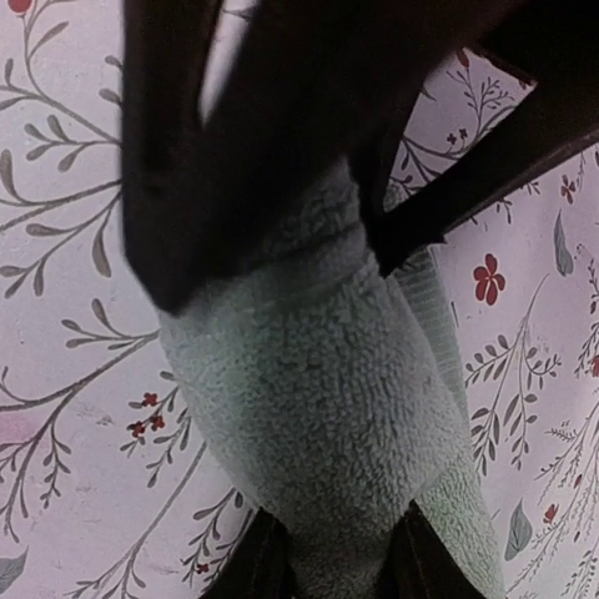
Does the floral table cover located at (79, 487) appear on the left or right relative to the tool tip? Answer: Left
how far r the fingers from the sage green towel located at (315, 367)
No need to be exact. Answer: 5 cm
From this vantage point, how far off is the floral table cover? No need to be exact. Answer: 9 cm
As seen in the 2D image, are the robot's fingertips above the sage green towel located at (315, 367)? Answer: No
